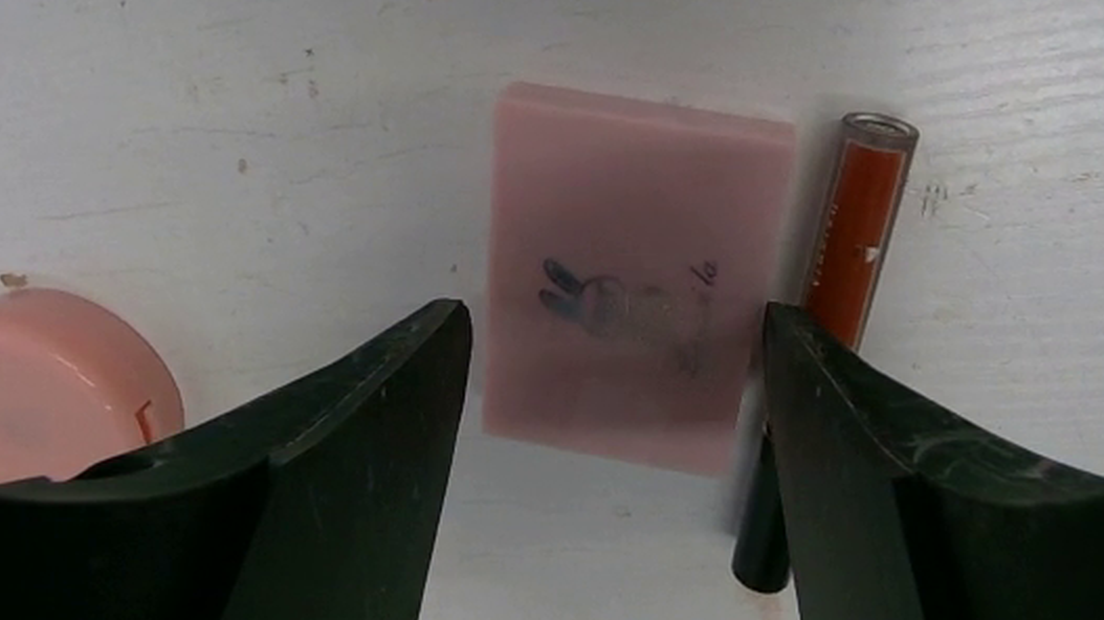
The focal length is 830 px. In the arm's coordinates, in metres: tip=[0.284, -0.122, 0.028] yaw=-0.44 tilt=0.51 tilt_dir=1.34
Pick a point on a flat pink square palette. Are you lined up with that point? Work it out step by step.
Flat pink square palette: pixel (635, 273)
Where the gripper would land: (617, 305)
Offset right in the picture: about 0.003 m
Offset up in the picture: about 0.007 m
Picture right, in the arm's axes = (cos(yaw), sin(yaw)) = (cos(-0.44), sin(-0.44)) = (0.905, -0.426)
Picture up, in the arm's axes = (-sin(yaw), cos(yaw)) = (0.426, 0.905)
Move = offset right * picture right + offset up * picture up = 0.003 * (0.905, -0.426) + 0.007 * (0.426, 0.905) = (0.006, 0.005) m
Goal = tip + move = (0.284, -0.122) + (0.006, 0.005) = (0.290, -0.117) m
Distance to move = sqrt(0.006^2 + 0.005^2) = 0.008 m
Lined up (within 0.02 m)? 0.008 < 0.02, so yes
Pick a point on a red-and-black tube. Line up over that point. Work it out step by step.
Red-and-black tube: pixel (849, 241)
Where the gripper would land: (617, 305)
Offset right in the picture: about 0.041 m
Offset up in the picture: about 0.017 m
Picture right, in the arm's axes = (cos(yaw), sin(yaw)) = (cos(-0.44), sin(-0.44)) = (0.905, -0.426)
Picture up, in the arm's axes = (-sin(yaw), cos(yaw)) = (0.426, 0.905)
Move = offset right * picture right + offset up * picture up = 0.041 * (0.905, -0.426) + 0.017 * (0.426, 0.905) = (0.044, -0.002) m
Goal = tip + move = (0.284, -0.122) + (0.044, -0.002) = (0.328, -0.124) m
Distance to move = sqrt(0.044^2 + (-0.002)^2) = 0.044 m
Lined up already (within 0.02 m)? 0.044 >= 0.02, so no
